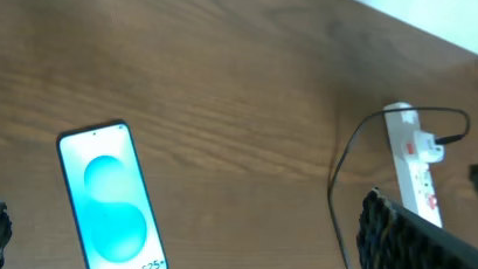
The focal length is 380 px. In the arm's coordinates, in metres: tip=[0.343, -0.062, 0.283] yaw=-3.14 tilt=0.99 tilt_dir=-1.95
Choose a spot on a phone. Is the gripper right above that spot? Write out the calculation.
Phone: pixel (110, 204)
Where the gripper would land: (18, 243)
Gap right in the image ≈ 0.075 m
Gap up in the image ≈ 0.037 m
Image right, in the arm's axes = (cos(yaw), sin(yaw)) = (cos(-3.14), sin(-3.14)) = (-1.000, -0.002)
Image up, in the arm's axes = (-sin(yaw), cos(yaw)) = (0.002, -1.000)
Move = gap right × image right + gap up × image up = 0.075 × (-1.000, -0.002) + 0.037 × (0.002, -1.000) = (-0.075, -0.037) m
New position = tip + move = (0.343, -0.062) + (-0.075, -0.037) = (0.268, -0.099) m
Length of the move = √((-0.075)² + (-0.037)²) = 0.084 m
Lined up (within 0.02 m)? 0.084 ≥ 0.02, so no
